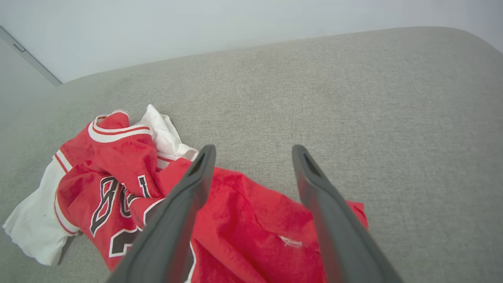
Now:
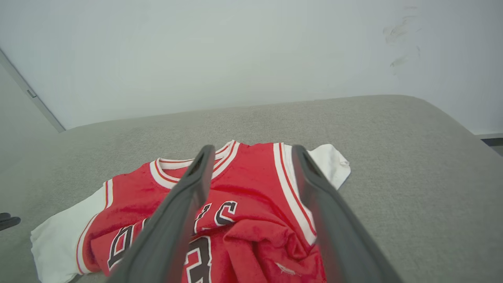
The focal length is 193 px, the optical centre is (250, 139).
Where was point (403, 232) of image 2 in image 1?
[435, 197]
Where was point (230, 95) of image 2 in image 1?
[231, 35]
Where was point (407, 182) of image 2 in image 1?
[445, 136]
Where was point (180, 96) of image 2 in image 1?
[174, 39]
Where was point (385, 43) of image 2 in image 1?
out of view
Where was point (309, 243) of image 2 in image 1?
hidden
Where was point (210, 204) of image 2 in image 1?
hidden
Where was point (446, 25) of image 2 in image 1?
out of view
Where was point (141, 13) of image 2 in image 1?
out of view
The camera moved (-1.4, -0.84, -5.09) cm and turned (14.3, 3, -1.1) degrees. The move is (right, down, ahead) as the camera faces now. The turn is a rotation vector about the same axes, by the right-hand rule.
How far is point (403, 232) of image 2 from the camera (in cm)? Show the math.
Match in image 1: (435, 197)
Lens distortion: too large to triangulate
Depth by eye ≈ 20.4 cm
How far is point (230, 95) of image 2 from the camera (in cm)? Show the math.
Match in image 1: (231, 35)
Lens distortion: small
Corrected for the turn = (231, 35) rotated by (-14.3, -3, 1.1) degrees = (224, 90)
Shift in x = 224 − 230 = -6 px, too small to triangulate
Depth by eye ≈ 70.1 cm
